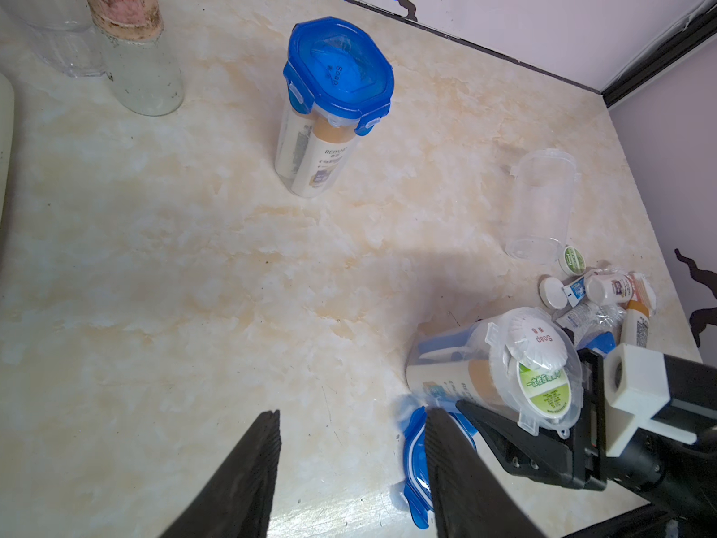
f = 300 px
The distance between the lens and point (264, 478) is 8.2 centimeters.
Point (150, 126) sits 29.9 centimeters from the camera.
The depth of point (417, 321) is 35.8 centimeters.
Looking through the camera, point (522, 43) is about 62.2 centimeters away.
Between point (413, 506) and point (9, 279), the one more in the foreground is point (9, 279).
